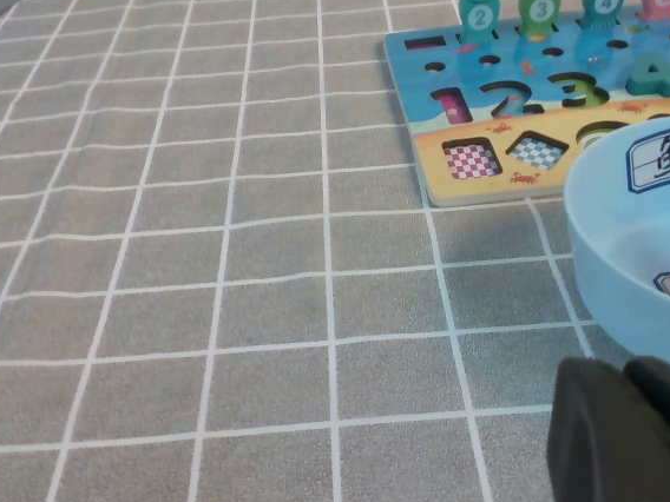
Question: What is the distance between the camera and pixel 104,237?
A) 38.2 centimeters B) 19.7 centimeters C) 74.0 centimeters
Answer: A

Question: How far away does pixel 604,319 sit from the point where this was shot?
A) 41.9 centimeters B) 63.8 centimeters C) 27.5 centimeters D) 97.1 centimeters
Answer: C

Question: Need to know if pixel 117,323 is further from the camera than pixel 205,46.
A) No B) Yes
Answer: A

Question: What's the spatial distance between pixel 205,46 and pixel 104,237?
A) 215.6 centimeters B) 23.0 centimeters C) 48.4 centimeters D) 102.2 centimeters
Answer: B

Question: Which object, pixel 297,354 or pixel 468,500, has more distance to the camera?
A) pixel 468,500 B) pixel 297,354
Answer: B

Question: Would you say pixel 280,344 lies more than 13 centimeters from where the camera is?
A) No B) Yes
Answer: B

